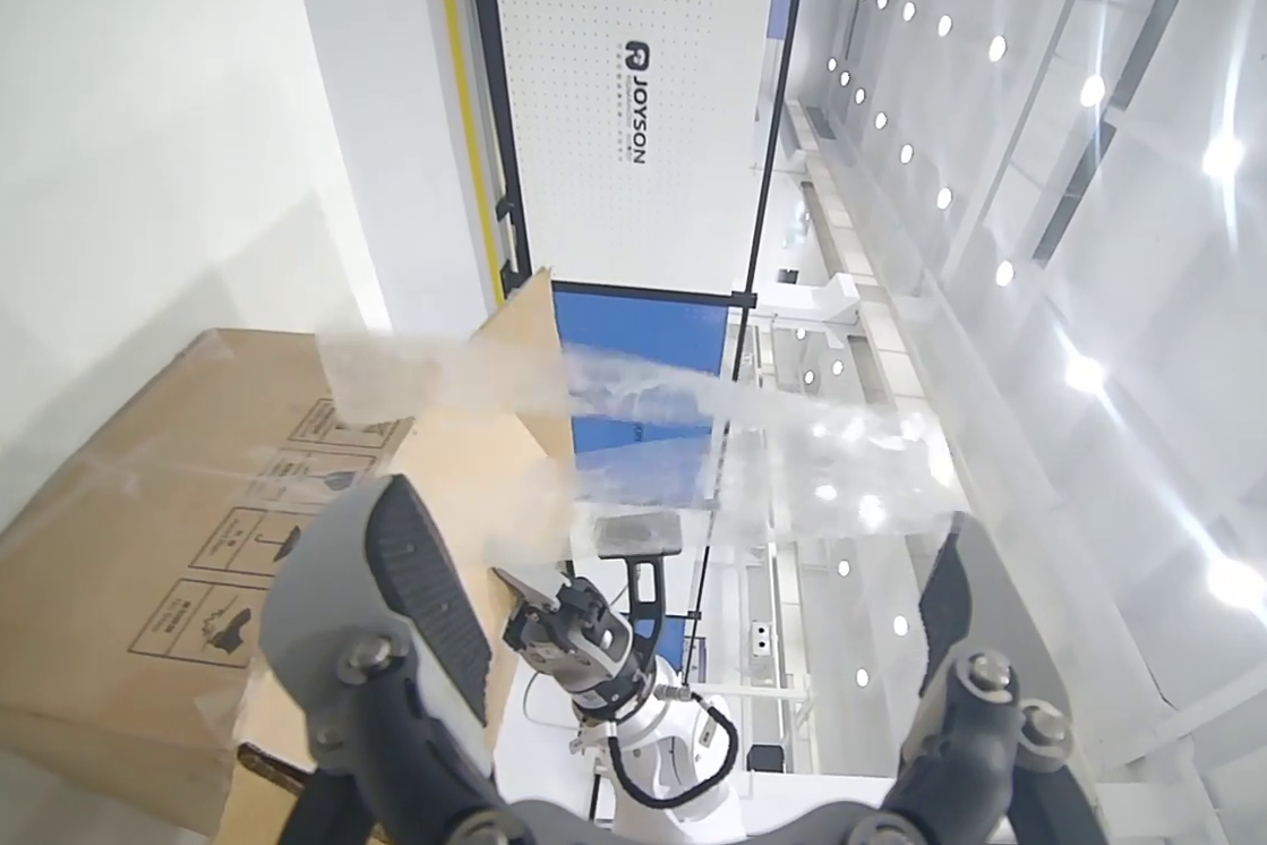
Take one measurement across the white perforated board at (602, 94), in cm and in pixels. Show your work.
True size ≈ 92.7 cm
Endpoints: (511, 94), (758, 94)
Apparent size = 758 − 511 = 247 px
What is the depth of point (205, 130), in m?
0.298
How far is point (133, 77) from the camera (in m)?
0.249
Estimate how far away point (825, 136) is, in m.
7.293
